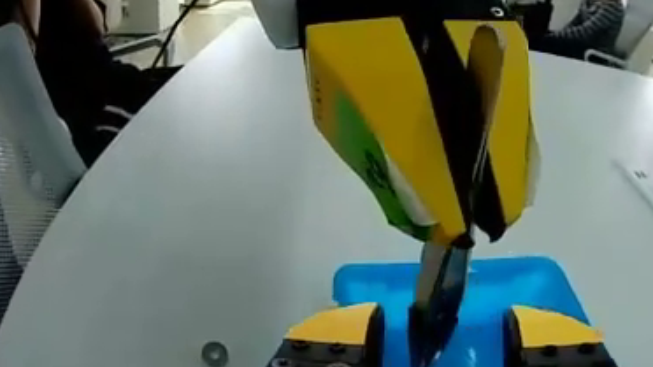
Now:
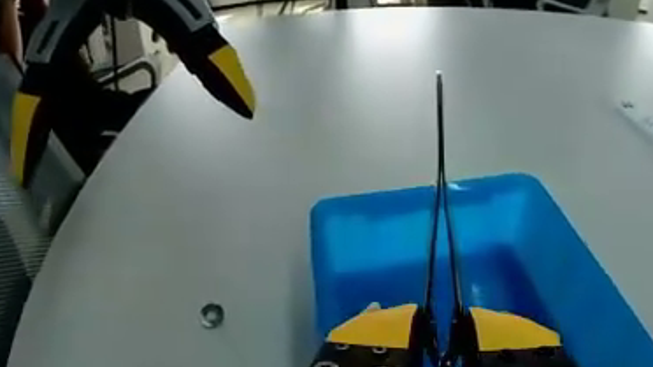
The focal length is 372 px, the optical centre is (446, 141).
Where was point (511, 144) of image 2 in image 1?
[527, 208]
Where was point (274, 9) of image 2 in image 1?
hidden
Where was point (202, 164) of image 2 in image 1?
[211, 180]
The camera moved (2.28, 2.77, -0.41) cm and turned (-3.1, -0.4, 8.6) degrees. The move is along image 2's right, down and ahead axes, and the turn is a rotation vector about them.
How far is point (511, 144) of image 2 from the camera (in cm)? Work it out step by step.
Same point in image 1: (527, 208)
Lens distortion: small
Corrected for the turn = (527, 208) rotated by (3.1, 0.4, -8.6) degrees = (537, 175)
Disparity in y = 175 - 144 = 31 px
Pixels from centre = 175 - 141 = 34 px
Depth = (focal length * move down - pixels from centre * move ahead) / disparity = (372 * 2.77 - 34 * (-0.41)) / 31 = (1030.44 - (-13.94)) / 31 = 1044.38 / 31 = 33.7 cm
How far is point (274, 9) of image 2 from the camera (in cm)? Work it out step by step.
Same point in image 1: hidden, so can't triangulate
Depth ~ 363.7 cm
